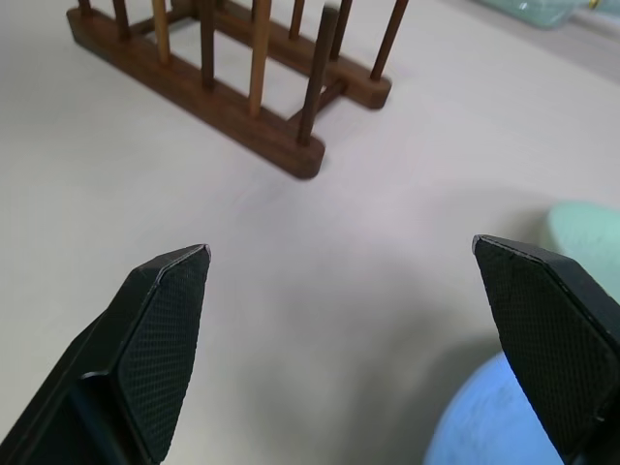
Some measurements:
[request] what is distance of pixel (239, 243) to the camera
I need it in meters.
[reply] 0.190m
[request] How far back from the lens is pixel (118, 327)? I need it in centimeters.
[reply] 6.3cm
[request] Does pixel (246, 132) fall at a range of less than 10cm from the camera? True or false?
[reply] false
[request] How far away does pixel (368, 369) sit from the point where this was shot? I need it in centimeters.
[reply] 16.3cm
